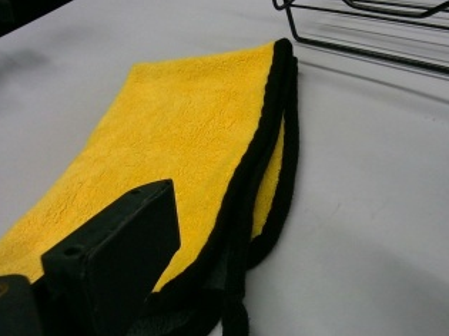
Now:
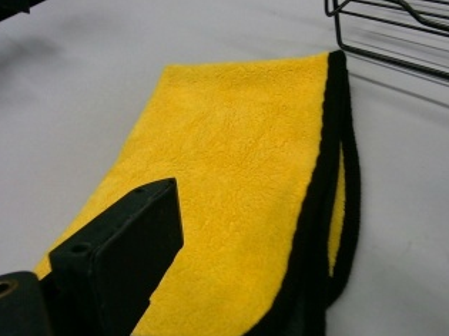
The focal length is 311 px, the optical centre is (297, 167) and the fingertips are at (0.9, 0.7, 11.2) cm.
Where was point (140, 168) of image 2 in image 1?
[102, 154]
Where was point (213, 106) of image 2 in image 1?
[172, 96]
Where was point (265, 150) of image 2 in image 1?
[214, 130]
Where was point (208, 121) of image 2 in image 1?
[166, 110]
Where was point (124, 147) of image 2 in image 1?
[90, 137]
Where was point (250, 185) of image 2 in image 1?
[196, 161]
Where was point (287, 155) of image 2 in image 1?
[232, 134]
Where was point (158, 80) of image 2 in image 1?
[126, 78]
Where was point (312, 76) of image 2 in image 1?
[261, 63]
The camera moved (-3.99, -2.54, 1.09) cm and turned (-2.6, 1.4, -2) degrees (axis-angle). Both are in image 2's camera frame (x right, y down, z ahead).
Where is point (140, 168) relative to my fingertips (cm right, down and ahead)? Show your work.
Same point in image 1: (102, 154)
Lens distortion: small
With the camera's turn undone = (102, 154) rotated by (2.6, -1.4, 2) degrees = (91, 132)
Parallax in x = 91 − 140 = -49 px
Pixels from centre = 91 − 297 = -206 px
Depth = (focal length × move right − pixels from centre × move ahead) / parallax = (311 × (-3.99) − (-206) × 1.09) / (-49) = (-1240.89 − (-224.54)) / (-49) = -1016.35 / (-49) = 20.7 cm
Right of the camera = (x − centre x) × depth / focal length = (140 − 297) × 20.7 / 311 = -10.4 cm
Down from the camera = (y − centre y) × depth / focal length = (168 − 167) × 20.7 / 311 = 0.1 cm
From the fingertips = (right, down, depth) − fingertips = (-10.4, 0.1, 20.7) − (0.9, 0.7, 11.2) = (-11.3, -0.6, 9.5) cm
Would the fingertips close on that exact spot? no
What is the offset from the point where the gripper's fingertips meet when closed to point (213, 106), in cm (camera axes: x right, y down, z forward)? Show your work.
Same point in image 1: (172, 96)
Lens distortion: small
With the camera's turn undone = (172, 96) rotated by (2.6, -1.4, 2) degrees = (164, 76)
Parallax in x = 164 − 213 = -49 px
Pixels from centre = 164 − 297 = -133 px
Depth = (focal length × move right − pixels from centre × move ahead) / parallax = (311 × (-3.99) − (-133) × 1.09) / (-49) = (-1240.89 − (-144.97)) / (-49) = -1095.92 / (-49) = 22.4 cm
Right of the camera = (x − centre x) × depth / focal length = (213 − 297) × 22.4 / 311 = -6.1 cm
Down from the camera = (y − centre y) × depth / focal length = (106 − 167) × 22.4 / 311 = -4.4 cm
From the fingertips = (right, down, depth) − fingertips = (-6.1, -4.4, 22.4) − (0.9, 0.7, 11.2) = (-7.0, -5.1, 11.2) cm
Would the fingertips close on that exact spot? no
